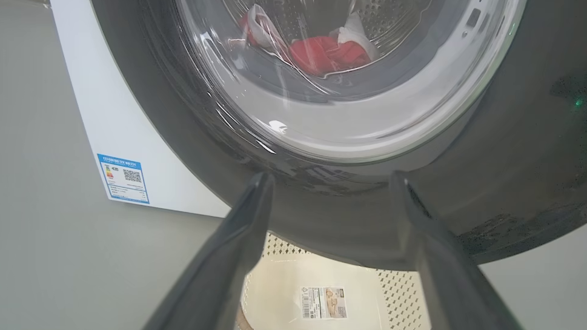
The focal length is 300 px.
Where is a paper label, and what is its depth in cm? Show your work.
Position in the image: (324, 306)
Edge pixels: (301, 303), (345, 303)
Apparent size = 345 − 301 = 44 px
Physical size ≈ 7.9 cm
Depth = focal length × physical size / apparent size = 300 × 7.9 / 44 = 53.9 cm
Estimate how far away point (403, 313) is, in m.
0.48
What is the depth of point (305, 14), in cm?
44.0
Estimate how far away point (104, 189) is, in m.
0.59
